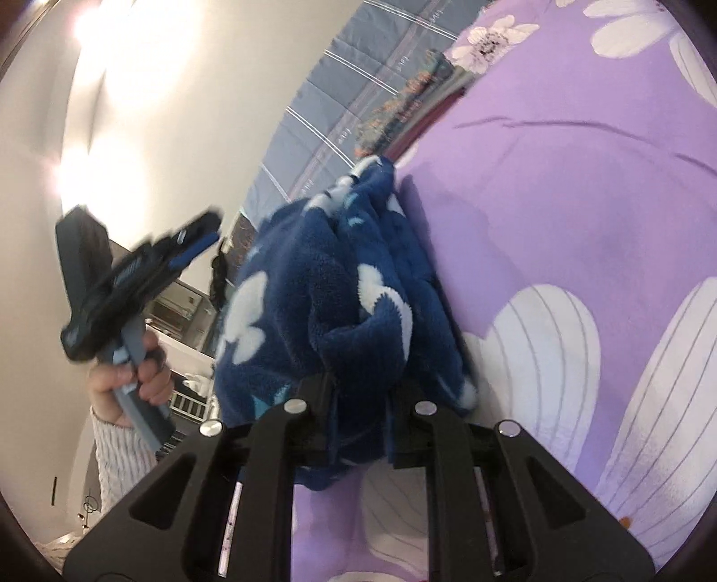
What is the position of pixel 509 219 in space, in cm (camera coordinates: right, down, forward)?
(7.9, -3.4, 12.7)

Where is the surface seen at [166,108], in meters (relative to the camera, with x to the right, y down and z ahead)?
(-1.127, -1.019, 1.048)

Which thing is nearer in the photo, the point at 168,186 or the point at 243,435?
the point at 243,435

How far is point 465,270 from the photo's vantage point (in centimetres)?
14.6

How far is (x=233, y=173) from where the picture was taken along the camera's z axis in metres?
1.324

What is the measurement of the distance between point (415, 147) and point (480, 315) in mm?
266

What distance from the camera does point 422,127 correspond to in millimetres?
315

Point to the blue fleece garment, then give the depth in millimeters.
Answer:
(314, 278), 123 millimeters

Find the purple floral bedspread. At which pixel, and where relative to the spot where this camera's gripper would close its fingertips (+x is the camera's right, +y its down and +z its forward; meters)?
[560,179], offset (0.096, -0.087, -0.029)

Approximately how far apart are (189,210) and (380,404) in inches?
73.27

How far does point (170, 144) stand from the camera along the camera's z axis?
3.937 feet

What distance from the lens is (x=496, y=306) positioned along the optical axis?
120 mm

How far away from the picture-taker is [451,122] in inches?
9.67

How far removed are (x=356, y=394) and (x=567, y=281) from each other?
0.096 meters

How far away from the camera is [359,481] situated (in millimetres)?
151

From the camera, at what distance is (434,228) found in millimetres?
189

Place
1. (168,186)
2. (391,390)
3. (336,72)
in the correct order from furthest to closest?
(168,186) → (336,72) → (391,390)

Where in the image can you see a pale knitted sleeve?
(117, 452)

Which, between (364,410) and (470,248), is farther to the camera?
(470,248)

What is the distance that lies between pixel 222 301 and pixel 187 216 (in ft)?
2.059
